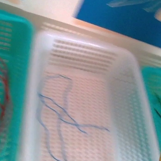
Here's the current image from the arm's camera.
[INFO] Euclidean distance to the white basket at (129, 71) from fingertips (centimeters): 40.8
